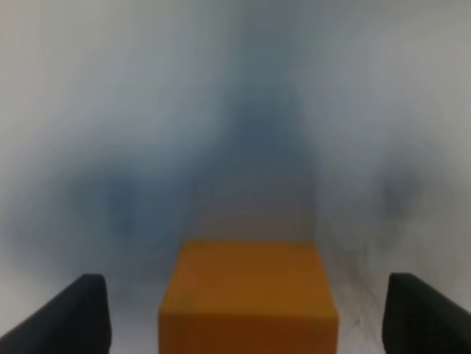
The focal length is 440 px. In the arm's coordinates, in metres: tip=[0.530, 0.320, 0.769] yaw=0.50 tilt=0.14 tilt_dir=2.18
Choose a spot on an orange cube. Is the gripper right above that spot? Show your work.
Orange cube: at (249, 296)
Going straight down, the gripper lands at: (251, 288)
Gap right in the image ≈ 0.000 m
Gap up in the image ≈ 0.006 m
Image right, in the arm's axes = (cos(yaw), sin(yaw)) = (cos(0.50), sin(0.50)) = (0.878, 0.479)
Image up, in the arm's axes = (-sin(yaw), cos(yaw)) = (-0.479, 0.878)
Move = gap right × image right + gap up × image up = 0.000 × (0.878, 0.479) + 0.006 × (-0.479, 0.878) = (-0.003, 0.005) m
New position = tip + move = (0.530, 0.320) + (-0.003, 0.005) = (0.527, 0.325) m
Length of the move = √((-0.003)² + 0.005²) = 0.006 m
Lined up (within 0.02 m)? 0.006 < 0.02, so yes
